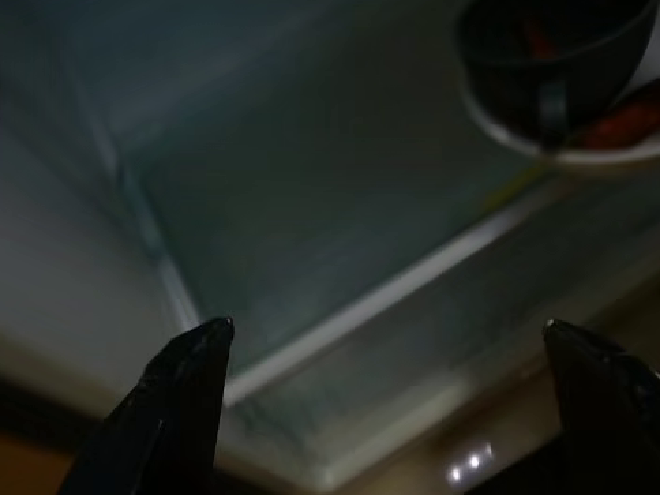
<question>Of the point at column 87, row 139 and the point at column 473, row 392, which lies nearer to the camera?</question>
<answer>the point at column 87, row 139</answer>
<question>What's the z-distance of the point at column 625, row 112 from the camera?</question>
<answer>10.4 in</answer>
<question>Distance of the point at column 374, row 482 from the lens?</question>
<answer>20.2 in</answer>
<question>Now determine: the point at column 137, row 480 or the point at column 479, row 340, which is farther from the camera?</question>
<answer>the point at column 479, row 340</answer>
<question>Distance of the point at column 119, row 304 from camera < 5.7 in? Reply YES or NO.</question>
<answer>NO</answer>
